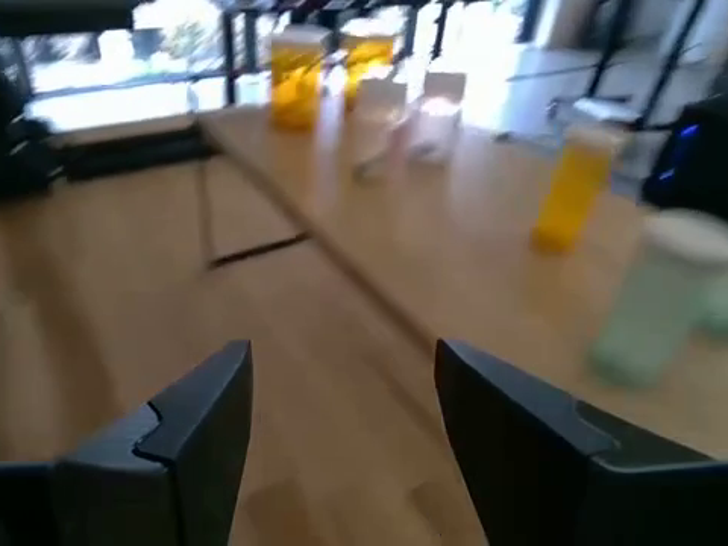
If depth is the z coordinate along the optical axis, pointing away from the lens, is the depth of the white cap at pixel (301,37) lower than that of the bottle at pixel (692,244)?
no
Which of the white cap at pixel (301,37) or the bottle at pixel (692,244) would a right-to-left scan of the image pass over first?
the bottle
If one sentence says the bottle at pixel (692,244) is not left of centre and another says the bottle at pixel (692,244) is not right of centre, which sentence is correct, the first or the second?
the first
Would the white cap at pixel (301,37) need a longer hook than the bottle at pixel (692,244) to pull it in to the camera?
yes
In OpenGL-style texture coordinates with v = 0 at the bottom of the image, which has the greater v, the bottle at pixel (692,244) or the white cap at pixel (301,37)?
the white cap
